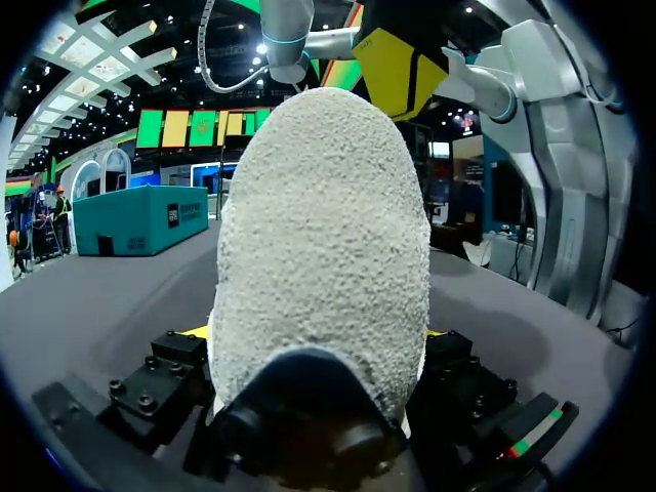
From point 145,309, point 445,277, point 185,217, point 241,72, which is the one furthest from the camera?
point 241,72

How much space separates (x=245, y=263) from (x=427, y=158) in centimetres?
306.0

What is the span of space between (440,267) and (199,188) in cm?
65.8

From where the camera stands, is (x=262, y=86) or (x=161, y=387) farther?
(x=262, y=86)

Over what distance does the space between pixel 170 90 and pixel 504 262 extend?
676.9 centimetres

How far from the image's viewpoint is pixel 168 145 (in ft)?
13.059

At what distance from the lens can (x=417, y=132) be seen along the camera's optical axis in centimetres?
233.1

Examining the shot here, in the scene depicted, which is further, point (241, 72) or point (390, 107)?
point (241, 72)

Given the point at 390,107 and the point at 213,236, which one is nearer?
the point at 390,107

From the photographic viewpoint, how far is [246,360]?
49 mm

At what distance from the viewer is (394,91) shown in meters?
0.072

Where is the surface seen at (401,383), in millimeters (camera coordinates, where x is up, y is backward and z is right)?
(-42, -52, 24)

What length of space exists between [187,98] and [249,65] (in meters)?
1.848

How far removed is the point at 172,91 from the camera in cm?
347.8

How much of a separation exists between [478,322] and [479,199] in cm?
399.9

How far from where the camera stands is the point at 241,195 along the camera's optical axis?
2.37 inches

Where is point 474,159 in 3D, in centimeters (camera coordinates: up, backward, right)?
(158.0, -302.4, 280.9)

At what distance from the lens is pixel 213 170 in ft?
14.163

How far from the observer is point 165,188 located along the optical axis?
373mm

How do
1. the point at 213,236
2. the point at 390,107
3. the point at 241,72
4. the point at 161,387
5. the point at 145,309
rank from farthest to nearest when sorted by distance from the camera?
1. the point at 241,72
2. the point at 213,236
3. the point at 145,309
4. the point at 390,107
5. the point at 161,387

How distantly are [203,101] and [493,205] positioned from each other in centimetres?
596.0

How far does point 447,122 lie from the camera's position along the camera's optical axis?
11.628 ft

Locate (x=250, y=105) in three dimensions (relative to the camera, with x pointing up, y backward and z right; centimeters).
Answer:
(342.9, -429.8, -171.9)
